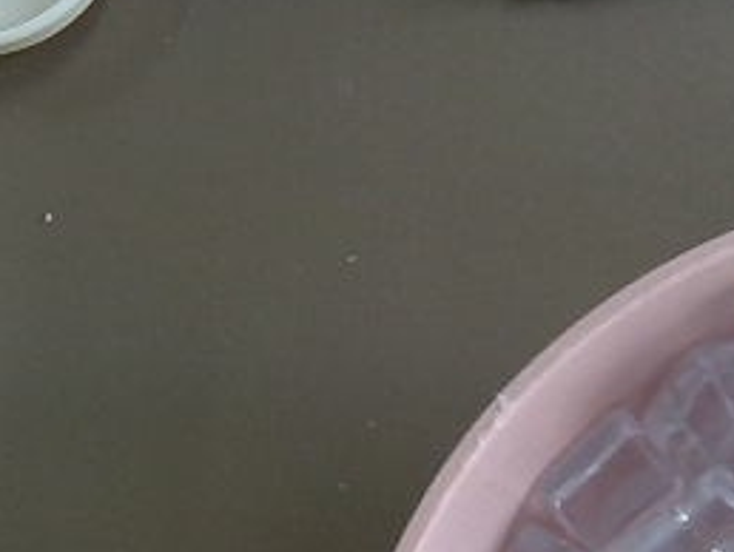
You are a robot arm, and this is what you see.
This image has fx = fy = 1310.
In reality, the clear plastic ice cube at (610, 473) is 0.022 metres wide.
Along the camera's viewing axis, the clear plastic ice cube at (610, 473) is 0.238 metres out.
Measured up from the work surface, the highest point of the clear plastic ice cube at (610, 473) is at 0.062 metres.
